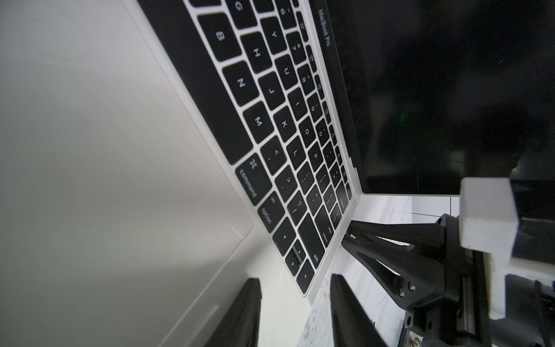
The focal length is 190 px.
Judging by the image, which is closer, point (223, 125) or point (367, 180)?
point (223, 125)

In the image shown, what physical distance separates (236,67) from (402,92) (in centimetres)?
12.3

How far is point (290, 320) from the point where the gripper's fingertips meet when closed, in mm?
51

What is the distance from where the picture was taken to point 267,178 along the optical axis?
0.355 feet

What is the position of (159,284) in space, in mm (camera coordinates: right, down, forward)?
(-44, 37, 69)

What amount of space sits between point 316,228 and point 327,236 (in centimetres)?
2.1

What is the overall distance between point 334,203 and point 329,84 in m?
0.095

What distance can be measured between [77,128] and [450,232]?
238 mm

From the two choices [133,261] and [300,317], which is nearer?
[133,261]

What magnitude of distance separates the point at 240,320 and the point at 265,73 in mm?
106

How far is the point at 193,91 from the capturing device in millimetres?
77

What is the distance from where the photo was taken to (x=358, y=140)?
0.182 meters

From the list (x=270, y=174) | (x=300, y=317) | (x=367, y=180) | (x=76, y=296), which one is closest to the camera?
(x=76, y=296)

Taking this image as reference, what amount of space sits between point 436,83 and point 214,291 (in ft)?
0.581

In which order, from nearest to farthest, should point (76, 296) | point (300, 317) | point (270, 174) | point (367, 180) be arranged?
point (76, 296) → point (270, 174) → point (300, 317) → point (367, 180)

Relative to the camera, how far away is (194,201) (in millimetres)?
77

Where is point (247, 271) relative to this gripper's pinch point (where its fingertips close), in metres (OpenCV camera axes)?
(-0.018, -0.005, 0.002)

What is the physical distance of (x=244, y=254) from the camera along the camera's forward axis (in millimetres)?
96

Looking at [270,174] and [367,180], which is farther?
[367,180]

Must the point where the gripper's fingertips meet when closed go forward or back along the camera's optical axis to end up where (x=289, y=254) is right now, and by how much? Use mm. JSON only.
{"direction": "forward", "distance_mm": 28}

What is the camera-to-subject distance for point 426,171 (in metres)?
0.172

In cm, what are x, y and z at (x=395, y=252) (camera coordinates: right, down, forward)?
(9.2, 6.1, 16.1)

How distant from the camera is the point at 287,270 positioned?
121mm

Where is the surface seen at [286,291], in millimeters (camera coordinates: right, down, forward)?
(2, 69, 121)

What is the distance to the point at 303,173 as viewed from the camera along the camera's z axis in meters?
0.135

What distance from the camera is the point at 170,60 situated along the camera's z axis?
7.0 cm

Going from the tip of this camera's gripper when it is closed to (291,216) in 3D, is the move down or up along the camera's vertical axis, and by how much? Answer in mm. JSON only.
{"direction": "up", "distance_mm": 24}
